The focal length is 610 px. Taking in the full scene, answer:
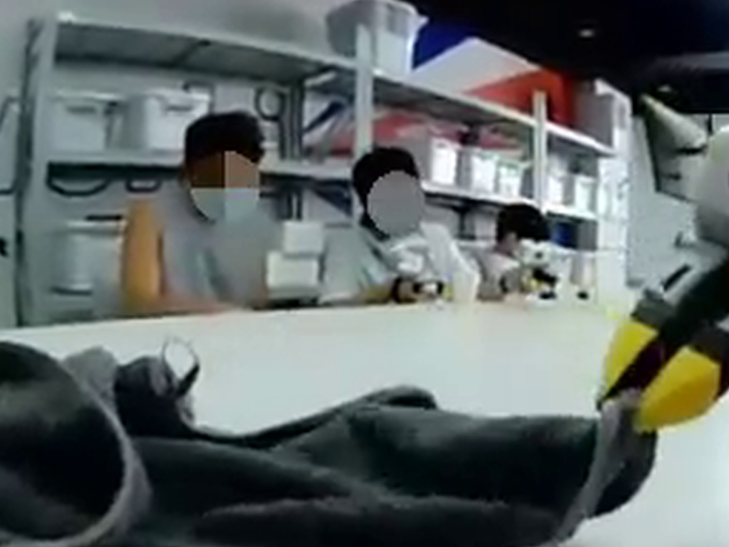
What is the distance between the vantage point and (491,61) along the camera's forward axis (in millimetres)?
4444

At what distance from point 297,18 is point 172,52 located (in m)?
0.978

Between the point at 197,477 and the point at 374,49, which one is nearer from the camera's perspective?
the point at 197,477

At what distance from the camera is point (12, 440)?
0.243m

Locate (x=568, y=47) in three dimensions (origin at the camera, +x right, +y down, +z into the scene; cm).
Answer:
(176.0, -200.4, 476.3)

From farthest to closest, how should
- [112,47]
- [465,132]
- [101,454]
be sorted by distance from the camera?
[465,132] > [112,47] > [101,454]

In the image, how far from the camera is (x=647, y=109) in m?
1.974

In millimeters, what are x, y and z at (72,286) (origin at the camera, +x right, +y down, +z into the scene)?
(-1194, 24, 2271)

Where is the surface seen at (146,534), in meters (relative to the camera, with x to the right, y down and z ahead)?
(-0.110, 0.129, 0.267)

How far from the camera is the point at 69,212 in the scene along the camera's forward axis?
2.321 m

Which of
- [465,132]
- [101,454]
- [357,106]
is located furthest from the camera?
[465,132]

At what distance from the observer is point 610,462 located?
25.4 centimetres

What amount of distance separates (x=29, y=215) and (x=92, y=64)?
0.776 m

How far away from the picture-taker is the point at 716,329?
0.800 feet

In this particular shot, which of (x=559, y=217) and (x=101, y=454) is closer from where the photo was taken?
(x=101, y=454)

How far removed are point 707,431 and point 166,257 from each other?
1549 millimetres

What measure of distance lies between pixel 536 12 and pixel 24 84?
372.3 centimetres

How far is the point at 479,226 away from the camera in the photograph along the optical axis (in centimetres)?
395.6

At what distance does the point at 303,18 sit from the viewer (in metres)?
3.265

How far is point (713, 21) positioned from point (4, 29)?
495.5 cm

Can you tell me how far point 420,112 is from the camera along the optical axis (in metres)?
3.720

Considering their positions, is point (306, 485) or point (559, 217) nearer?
point (306, 485)

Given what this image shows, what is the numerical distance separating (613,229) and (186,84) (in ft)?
12.398
